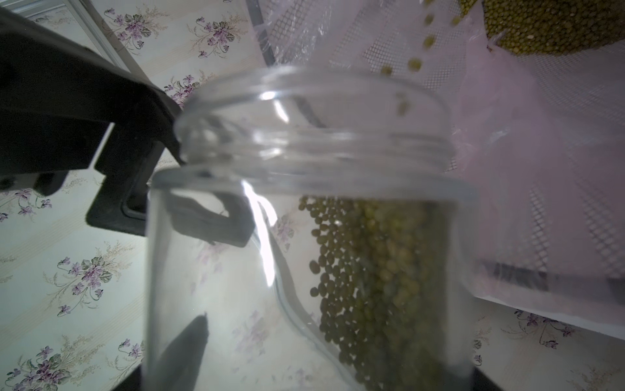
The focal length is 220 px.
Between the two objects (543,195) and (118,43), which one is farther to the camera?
(118,43)

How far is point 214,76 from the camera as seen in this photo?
61.5cm

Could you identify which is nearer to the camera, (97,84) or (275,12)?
(97,84)

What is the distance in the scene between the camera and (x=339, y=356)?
90mm

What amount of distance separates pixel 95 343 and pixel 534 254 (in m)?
0.748

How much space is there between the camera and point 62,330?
0.474 metres

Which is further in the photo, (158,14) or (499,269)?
(158,14)

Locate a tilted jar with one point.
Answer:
(304, 236)

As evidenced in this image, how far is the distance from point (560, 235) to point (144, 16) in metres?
0.870

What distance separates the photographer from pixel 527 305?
0.099 m

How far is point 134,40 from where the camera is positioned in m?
0.577

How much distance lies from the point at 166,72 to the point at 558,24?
29.16 inches

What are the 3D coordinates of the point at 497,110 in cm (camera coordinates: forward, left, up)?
(15.8, -13.6, 5.5)

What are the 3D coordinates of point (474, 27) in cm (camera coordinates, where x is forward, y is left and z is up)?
(22.2, -16.8, 15.6)

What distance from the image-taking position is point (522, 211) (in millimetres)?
112

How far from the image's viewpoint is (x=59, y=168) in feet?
0.282

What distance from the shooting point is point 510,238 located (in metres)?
0.110

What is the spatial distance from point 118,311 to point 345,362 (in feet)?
2.111
